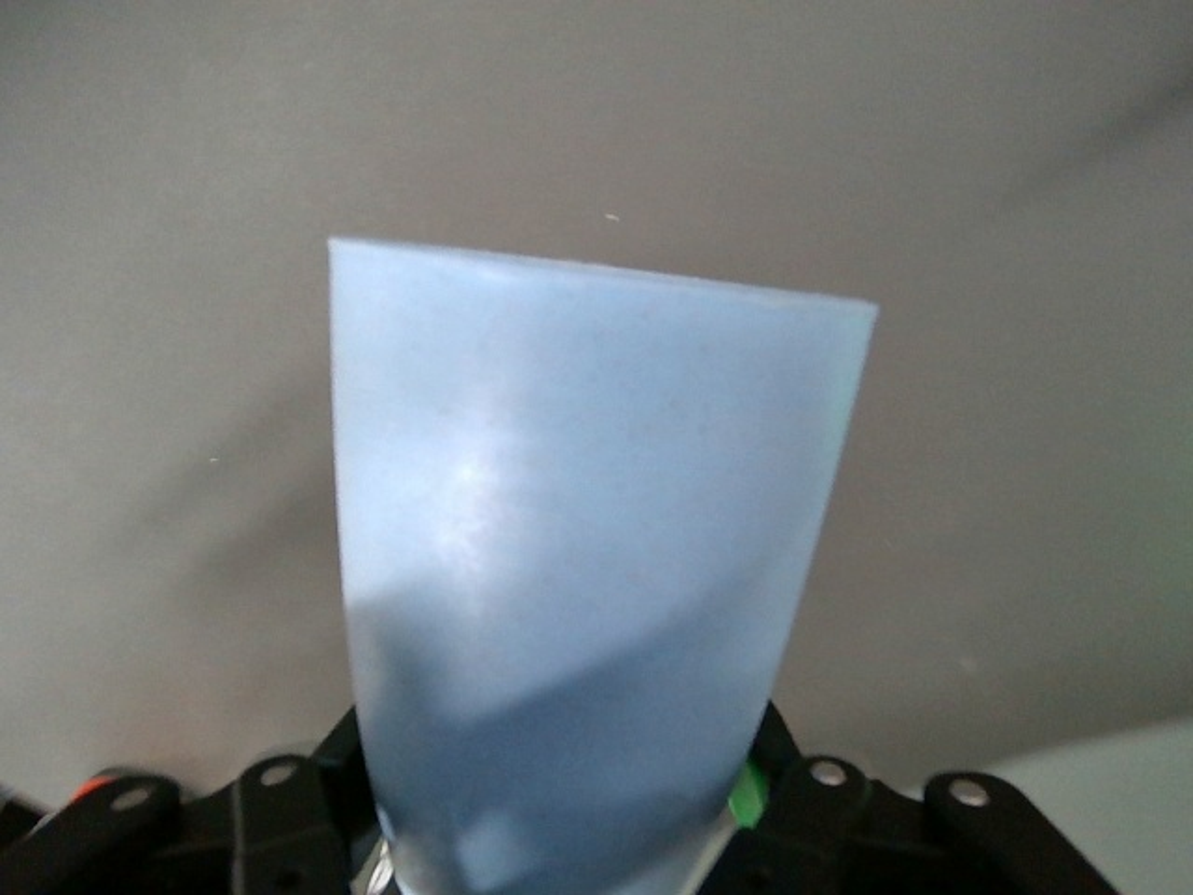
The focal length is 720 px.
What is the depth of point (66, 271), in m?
0.554
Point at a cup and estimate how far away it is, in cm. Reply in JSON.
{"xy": [586, 455], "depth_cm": 7.7}
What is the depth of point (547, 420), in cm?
7.5
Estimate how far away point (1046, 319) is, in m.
0.469
